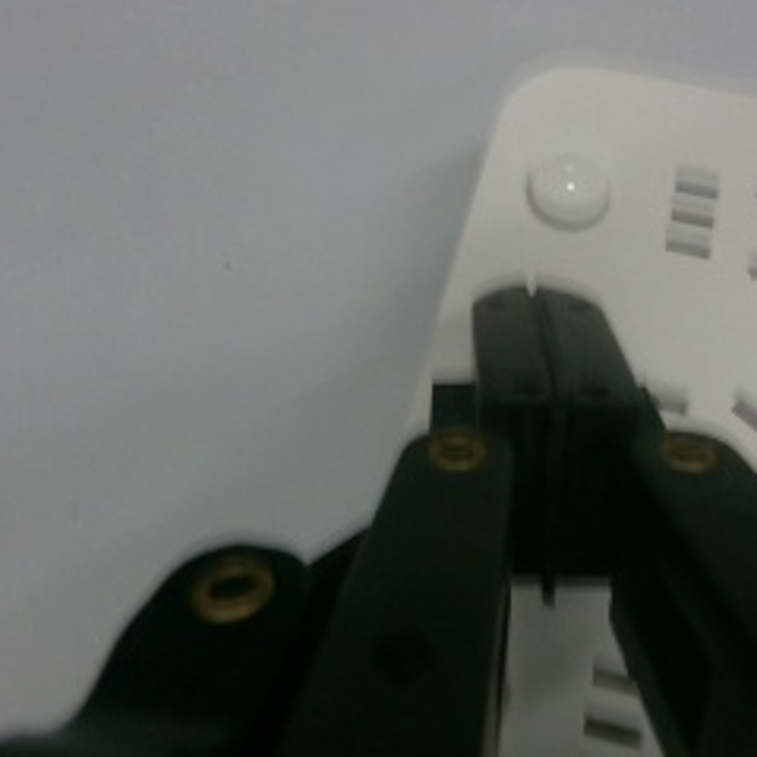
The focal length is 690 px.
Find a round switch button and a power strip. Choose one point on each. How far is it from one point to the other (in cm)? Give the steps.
Round switch button: at (569, 187), depth ≈ 12.6 cm
Power strip: at (742, 316), depth ≈ 11.7 cm
Offset in the image plane ≈ 3.8 cm
Depth offset = 12.6 - 11.7 = 0.9 cm
Total distance = √(offset in the image plane² + depth offset²) = √(3.8² + 0.9²) = 3.9 cm
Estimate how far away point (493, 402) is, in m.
0.08
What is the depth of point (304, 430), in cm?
14.0
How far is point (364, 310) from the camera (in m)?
0.15
